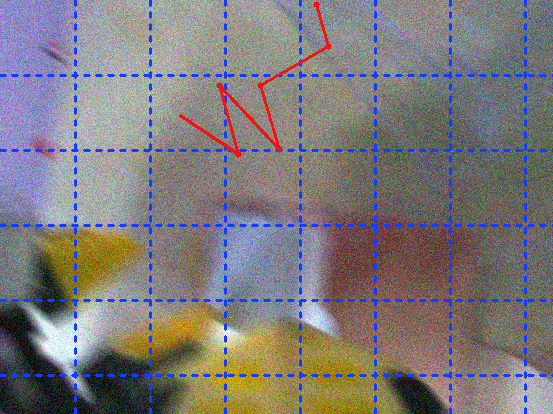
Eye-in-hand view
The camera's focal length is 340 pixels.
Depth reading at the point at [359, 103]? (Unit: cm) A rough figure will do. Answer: ~16 centimeters
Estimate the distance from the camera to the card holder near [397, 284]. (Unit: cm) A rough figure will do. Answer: ~14 centimeters
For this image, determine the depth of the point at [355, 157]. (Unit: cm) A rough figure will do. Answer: ~16 centimeters
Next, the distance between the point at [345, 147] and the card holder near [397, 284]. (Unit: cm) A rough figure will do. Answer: ~7 centimeters
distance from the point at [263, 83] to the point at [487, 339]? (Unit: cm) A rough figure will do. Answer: ~17 centimeters
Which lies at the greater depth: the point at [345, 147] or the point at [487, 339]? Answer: the point at [345, 147]
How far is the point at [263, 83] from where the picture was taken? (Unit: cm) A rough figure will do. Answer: ~21 centimeters
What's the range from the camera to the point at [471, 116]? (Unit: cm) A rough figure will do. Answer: ~13 centimeters
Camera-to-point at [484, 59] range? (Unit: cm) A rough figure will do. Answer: ~12 centimeters
